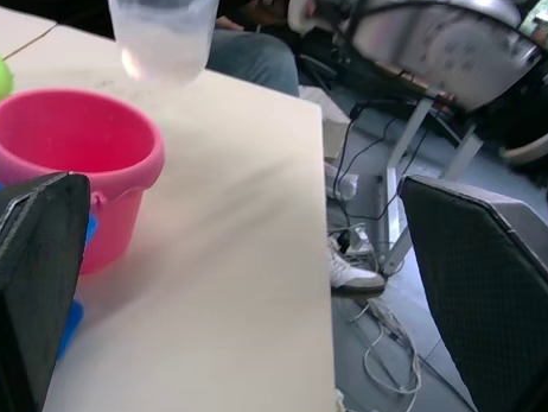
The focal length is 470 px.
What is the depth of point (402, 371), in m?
1.192
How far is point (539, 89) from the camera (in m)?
0.306
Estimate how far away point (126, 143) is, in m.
0.350
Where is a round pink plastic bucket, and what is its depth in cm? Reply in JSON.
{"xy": [128, 147], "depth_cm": 34.9}
